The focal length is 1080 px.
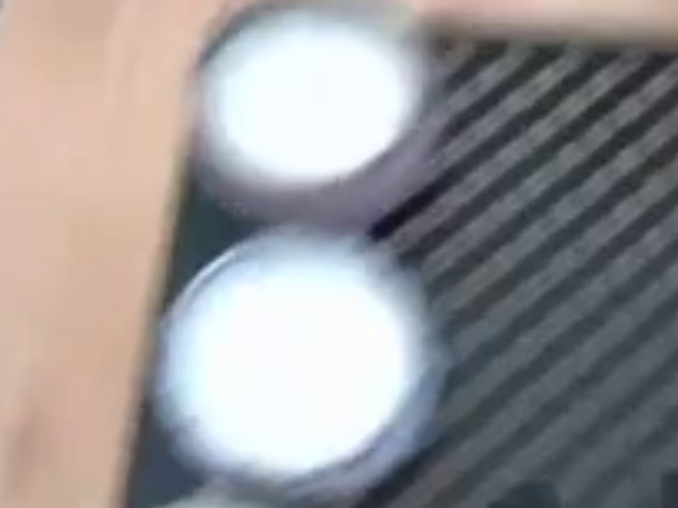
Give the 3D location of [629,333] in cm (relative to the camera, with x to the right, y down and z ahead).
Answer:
(7.5, 2.0, 26.9)

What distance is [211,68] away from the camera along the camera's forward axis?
0.29 meters

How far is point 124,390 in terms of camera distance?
1.399 feet

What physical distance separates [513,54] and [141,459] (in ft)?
0.49

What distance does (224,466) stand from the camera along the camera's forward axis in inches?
9.77

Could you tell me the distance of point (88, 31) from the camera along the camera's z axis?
492 mm

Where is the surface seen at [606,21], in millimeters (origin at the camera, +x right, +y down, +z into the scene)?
(116, -100, 458)

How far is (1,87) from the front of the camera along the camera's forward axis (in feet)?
1.60

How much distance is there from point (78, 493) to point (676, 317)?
0.24m

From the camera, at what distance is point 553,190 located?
28.8cm

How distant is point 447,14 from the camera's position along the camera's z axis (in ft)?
1.54

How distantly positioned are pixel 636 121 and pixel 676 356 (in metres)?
0.07

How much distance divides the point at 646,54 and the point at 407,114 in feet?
0.25

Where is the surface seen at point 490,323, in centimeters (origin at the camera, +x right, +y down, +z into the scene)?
(4.0, 1.8, 27.6)

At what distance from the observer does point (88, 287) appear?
44.6 centimetres

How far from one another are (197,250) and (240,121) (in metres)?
0.04

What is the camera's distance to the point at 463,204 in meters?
0.29

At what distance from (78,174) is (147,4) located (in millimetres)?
83
